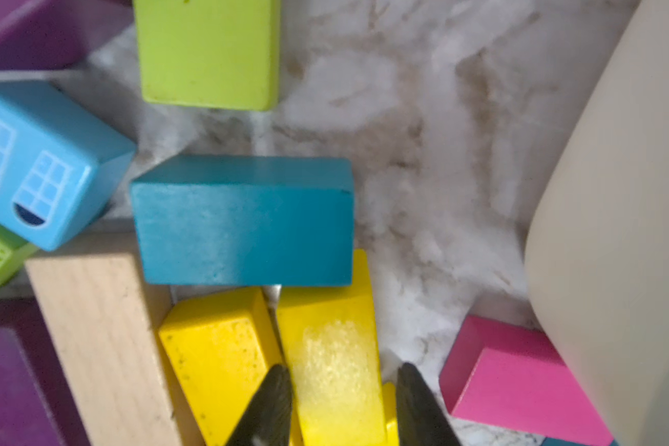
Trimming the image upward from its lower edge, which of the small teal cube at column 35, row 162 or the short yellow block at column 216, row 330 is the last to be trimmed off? the small teal cube
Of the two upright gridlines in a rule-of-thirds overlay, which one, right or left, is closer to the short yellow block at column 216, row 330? left
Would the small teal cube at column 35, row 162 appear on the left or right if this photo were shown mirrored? right
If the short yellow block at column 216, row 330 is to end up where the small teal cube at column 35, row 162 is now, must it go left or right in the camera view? left
